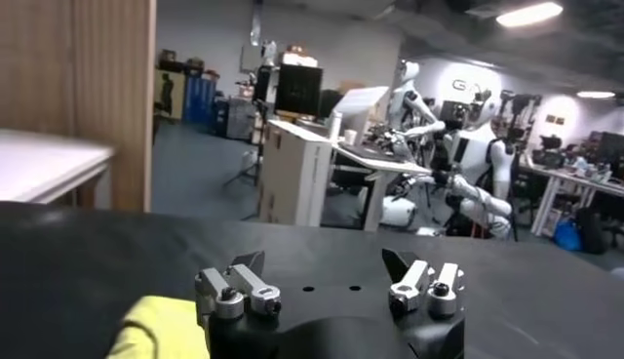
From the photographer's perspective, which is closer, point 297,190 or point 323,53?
point 297,190

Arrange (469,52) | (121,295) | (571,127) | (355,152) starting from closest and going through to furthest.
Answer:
1. (121,295)
2. (355,152)
3. (571,127)
4. (469,52)

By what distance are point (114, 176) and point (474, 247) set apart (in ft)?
3.614

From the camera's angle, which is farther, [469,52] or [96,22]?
[469,52]

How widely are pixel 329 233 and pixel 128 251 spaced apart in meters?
0.344

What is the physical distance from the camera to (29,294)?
333 millimetres

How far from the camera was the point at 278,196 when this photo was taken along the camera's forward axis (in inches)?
61.39

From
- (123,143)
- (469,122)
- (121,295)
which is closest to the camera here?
(121,295)

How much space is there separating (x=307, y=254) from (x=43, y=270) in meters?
0.345

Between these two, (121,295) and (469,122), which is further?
(469,122)

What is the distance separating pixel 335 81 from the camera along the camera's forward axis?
6629mm

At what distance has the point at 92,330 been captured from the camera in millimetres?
303

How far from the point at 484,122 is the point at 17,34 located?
2.302 metres

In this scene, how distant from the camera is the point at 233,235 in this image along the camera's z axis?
1.792ft

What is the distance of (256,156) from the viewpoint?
4.010 m

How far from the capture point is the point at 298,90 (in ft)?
7.347

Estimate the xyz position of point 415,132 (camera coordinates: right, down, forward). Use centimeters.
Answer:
(90.4, -42.1, 279.3)

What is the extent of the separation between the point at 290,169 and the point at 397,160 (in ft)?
2.003

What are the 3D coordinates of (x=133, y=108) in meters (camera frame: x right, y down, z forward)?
(-0.556, -0.222, 0.988)

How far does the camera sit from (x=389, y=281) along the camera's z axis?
49.2 centimetres

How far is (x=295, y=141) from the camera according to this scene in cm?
133.7

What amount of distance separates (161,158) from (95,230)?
3799 mm

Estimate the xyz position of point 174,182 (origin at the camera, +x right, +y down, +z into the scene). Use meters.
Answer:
(-1.367, 0.024, 3.160)
